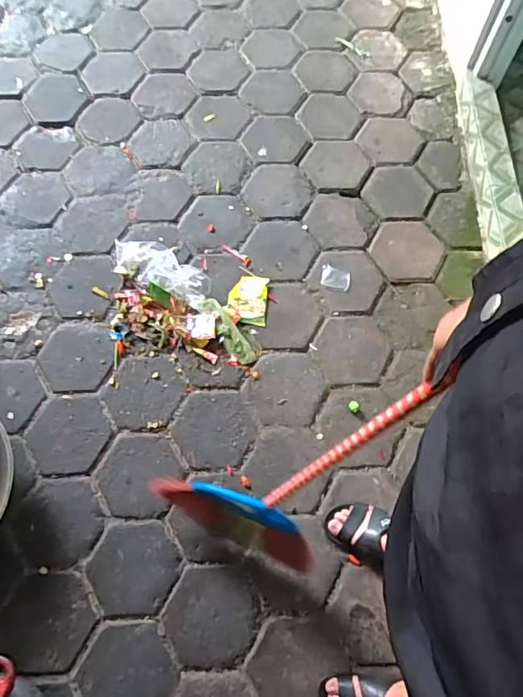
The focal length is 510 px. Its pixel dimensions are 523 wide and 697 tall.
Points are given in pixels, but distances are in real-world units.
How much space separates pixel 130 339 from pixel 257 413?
380 mm

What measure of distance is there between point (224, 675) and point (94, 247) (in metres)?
1.087

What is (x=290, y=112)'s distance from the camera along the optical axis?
5.246 ft

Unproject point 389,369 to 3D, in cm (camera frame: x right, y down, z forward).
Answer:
(32.7, 5.2, 129.3)

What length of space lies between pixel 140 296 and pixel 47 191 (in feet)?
1.477

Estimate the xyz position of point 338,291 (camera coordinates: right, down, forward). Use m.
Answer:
(0.208, -0.154, 1.374)

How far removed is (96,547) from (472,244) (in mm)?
1243

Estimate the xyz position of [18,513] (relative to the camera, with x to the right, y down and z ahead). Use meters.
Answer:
(-0.544, 0.369, 1.132)

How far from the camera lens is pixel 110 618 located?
1.071 metres

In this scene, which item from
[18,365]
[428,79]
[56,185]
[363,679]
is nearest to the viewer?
[363,679]

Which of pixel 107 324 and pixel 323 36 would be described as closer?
pixel 107 324

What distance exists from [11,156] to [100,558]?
116.6 centimetres

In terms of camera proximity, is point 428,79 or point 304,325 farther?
point 428,79

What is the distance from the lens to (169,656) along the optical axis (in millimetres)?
1049

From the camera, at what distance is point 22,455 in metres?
1.187

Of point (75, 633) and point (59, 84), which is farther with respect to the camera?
point (59, 84)

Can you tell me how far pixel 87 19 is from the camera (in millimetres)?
1701

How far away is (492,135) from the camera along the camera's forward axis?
1482mm

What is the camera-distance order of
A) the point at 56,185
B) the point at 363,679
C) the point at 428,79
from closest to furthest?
1. the point at 363,679
2. the point at 56,185
3. the point at 428,79

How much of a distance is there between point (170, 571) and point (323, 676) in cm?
38.2

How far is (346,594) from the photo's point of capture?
1.098 m

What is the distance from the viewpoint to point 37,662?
1.035 meters

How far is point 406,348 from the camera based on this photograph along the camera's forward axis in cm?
131.8
